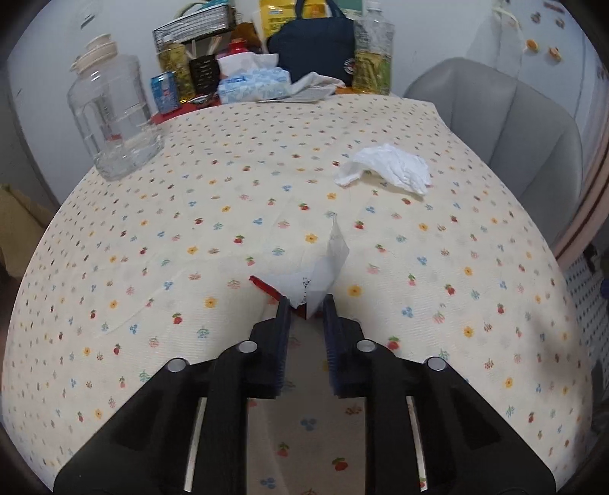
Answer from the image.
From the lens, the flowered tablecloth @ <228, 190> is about 20.4 cm away.
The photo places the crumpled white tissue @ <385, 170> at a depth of 18.8 cm.
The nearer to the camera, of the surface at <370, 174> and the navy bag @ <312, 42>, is the surface at <370, 174>.
